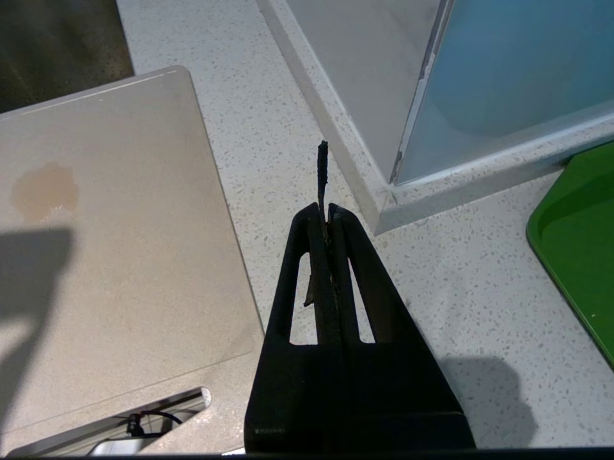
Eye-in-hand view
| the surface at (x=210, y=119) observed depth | 43.4 cm. |
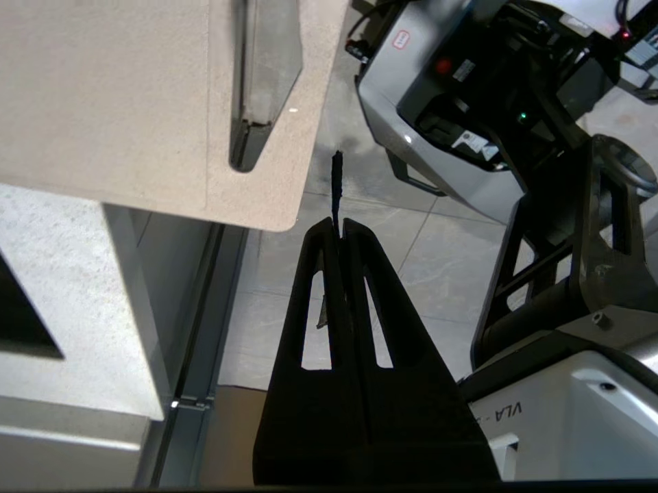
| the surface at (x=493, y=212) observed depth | 107.3 cm. |
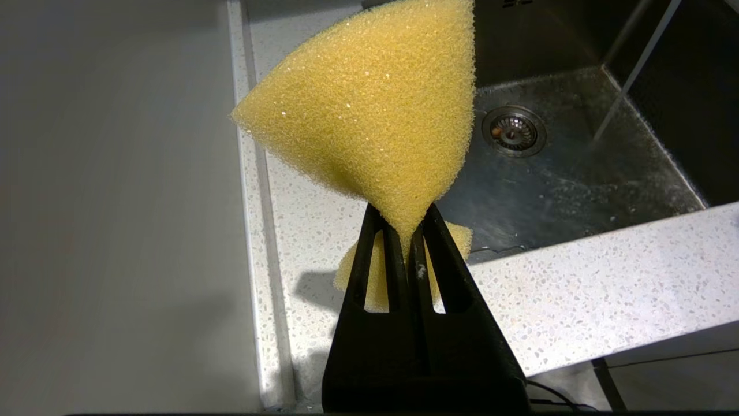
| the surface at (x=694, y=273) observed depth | 33.3 cm. |
